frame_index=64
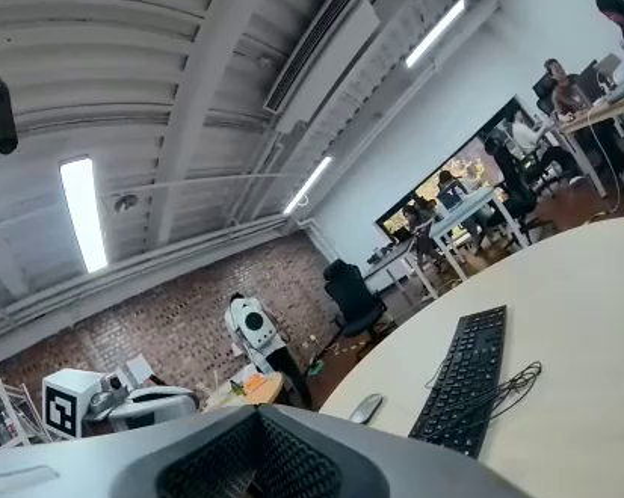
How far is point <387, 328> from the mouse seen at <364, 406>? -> 8.4 ft
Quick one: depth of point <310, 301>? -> 14.1 ft
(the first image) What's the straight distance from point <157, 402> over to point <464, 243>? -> 14.4 ft
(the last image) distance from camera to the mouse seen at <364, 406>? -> 1.6 ft
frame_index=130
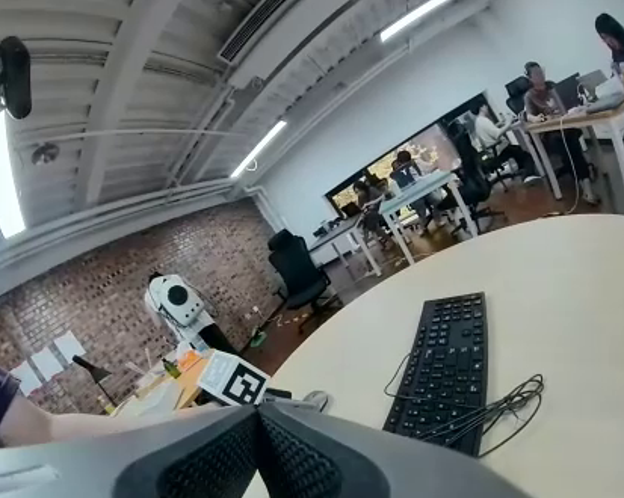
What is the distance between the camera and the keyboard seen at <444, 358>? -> 1.0 ft
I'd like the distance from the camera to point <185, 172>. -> 9.6 ft
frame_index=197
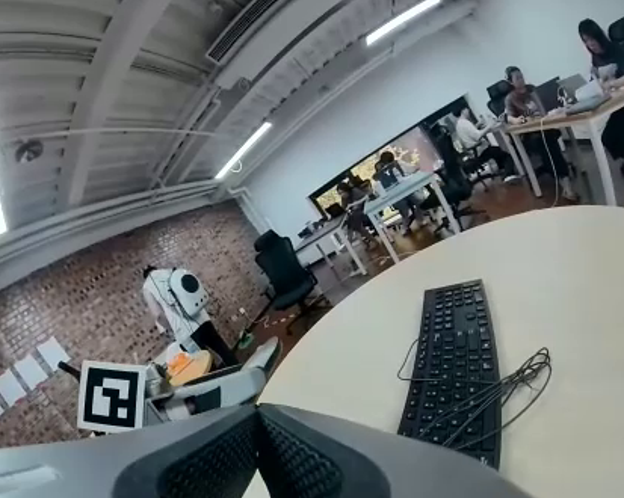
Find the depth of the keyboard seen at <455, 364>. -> 1.0 ft
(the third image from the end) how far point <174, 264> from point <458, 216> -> 11.6 ft
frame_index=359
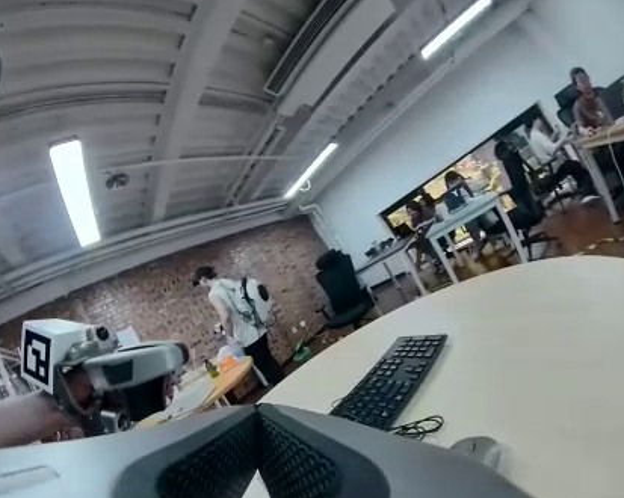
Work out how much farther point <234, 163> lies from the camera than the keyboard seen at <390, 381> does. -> 9.0 ft
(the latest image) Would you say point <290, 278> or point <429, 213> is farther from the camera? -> Point <290, 278>
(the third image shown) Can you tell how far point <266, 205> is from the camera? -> 16.4 ft
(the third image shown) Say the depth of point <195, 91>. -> 7.3 ft
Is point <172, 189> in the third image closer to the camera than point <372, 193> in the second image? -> Yes
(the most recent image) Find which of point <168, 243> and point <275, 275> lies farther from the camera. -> Point <275, 275>
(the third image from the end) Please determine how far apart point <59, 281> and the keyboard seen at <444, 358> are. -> 10.2 ft
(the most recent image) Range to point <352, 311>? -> 8.3 ft
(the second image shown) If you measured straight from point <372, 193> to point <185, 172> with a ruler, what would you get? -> 9.4 ft
